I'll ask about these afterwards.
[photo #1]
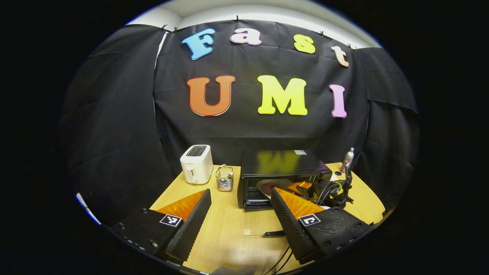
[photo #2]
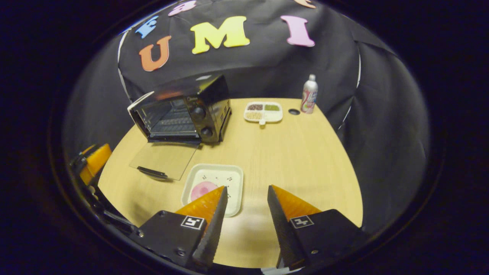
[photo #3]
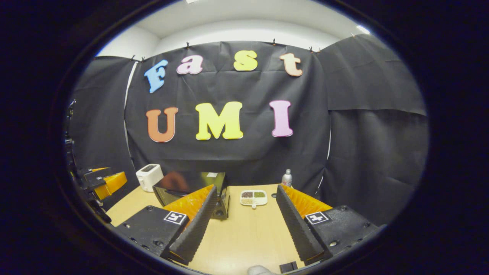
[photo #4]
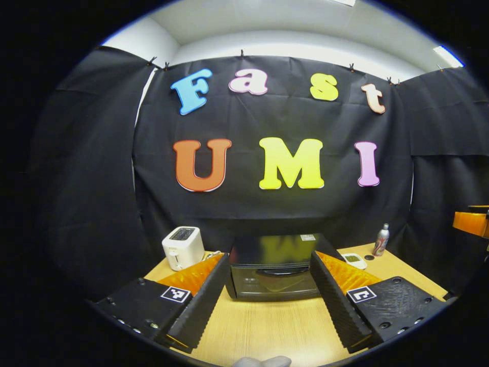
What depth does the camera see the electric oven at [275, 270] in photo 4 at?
Somewhere near 32.1 cm.
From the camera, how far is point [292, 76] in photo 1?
Looks like 63.9 cm.
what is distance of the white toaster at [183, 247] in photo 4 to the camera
49.2 cm from the camera.
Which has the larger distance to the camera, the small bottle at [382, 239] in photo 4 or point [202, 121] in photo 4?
My answer is point [202, 121] in photo 4.
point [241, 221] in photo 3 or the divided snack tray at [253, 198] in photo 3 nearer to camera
Closer: point [241, 221] in photo 3
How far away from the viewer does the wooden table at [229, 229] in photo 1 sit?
I'd say 29.4 cm.
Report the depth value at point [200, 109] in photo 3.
83.8 cm from the camera.
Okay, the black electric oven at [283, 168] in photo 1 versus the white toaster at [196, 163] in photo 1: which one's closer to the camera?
The black electric oven.
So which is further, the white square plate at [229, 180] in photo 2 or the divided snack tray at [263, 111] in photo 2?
Looks like the divided snack tray.
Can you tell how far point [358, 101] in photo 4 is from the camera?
Maybe 66.9 cm.
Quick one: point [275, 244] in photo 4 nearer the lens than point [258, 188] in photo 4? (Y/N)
Y.
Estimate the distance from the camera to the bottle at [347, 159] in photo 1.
I'd estimate 50.5 cm.
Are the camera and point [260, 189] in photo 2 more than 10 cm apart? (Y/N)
Y.
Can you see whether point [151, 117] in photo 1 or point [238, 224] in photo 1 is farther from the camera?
I'd go with point [151, 117] in photo 1.
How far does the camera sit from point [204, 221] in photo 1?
Approximately 31.4 cm.
